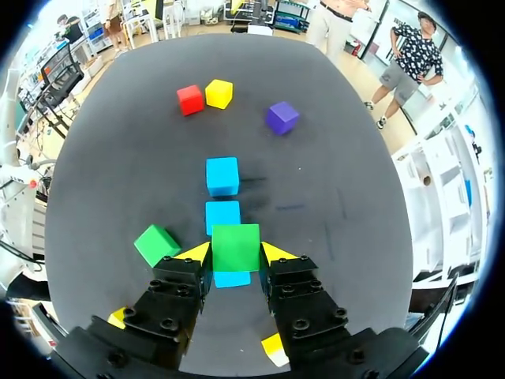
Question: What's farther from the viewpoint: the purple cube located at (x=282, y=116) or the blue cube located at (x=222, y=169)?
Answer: The purple cube.

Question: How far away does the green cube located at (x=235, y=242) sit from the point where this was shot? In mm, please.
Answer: That's 93 millimetres.

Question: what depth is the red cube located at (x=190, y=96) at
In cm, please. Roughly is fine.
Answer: Estimated at 19 centimetres.

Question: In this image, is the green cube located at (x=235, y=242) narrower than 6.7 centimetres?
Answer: Yes

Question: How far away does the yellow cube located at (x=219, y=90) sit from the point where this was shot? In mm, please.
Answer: Estimated at 202 millimetres.

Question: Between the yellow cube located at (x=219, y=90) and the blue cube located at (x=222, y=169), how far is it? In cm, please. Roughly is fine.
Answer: That's roughly 12 centimetres.

